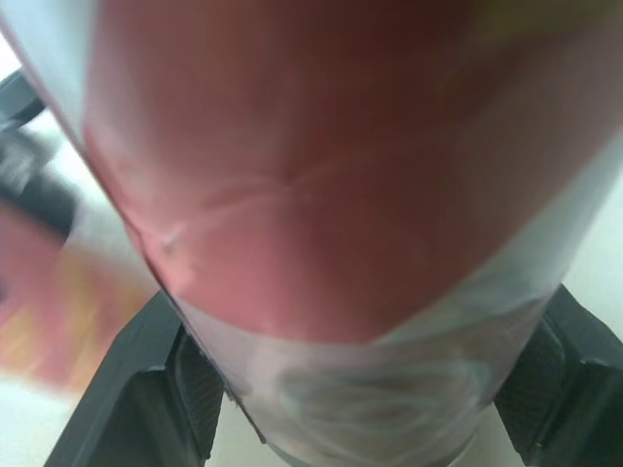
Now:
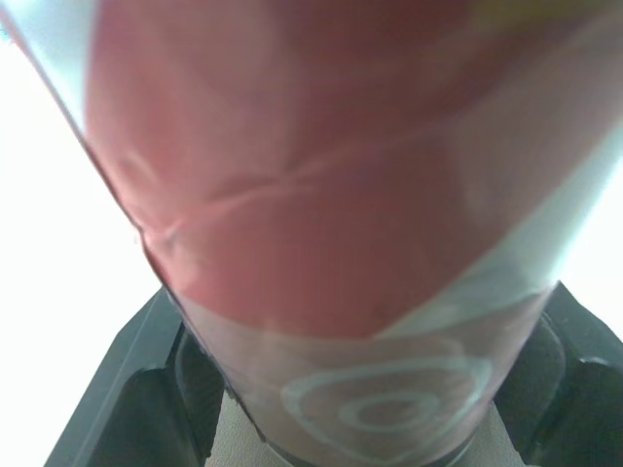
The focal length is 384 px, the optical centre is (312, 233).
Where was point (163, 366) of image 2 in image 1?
on the gripper
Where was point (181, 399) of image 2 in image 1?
on the gripper
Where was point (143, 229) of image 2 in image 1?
on the gripper
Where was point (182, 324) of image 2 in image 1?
on the gripper
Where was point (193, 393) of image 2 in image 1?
on the gripper
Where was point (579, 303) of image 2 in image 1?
on the gripper
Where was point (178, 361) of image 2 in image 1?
on the gripper
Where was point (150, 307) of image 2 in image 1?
on the gripper
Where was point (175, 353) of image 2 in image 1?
on the gripper
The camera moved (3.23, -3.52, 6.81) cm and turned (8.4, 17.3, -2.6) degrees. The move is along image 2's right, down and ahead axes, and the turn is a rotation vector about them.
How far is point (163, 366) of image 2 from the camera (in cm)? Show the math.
In image 1: it moves with the camera, so can't triangulate
Depth ≈ 5.9 cm
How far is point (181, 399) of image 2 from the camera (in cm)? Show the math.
In image 1: it moves with the camera, so can't triangulate
Depth ≈ 6.3 cm
